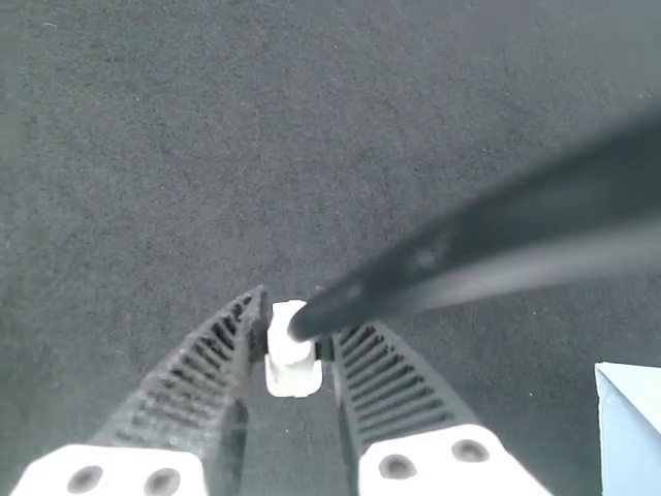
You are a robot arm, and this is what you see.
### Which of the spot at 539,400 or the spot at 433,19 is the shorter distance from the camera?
spot at 539,400

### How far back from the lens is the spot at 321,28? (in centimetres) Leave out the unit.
25.7

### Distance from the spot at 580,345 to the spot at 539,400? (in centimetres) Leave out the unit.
3.5

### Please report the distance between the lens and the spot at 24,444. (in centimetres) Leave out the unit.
19.6

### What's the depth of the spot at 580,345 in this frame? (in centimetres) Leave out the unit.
23.2

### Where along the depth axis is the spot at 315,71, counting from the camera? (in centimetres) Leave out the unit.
25.1

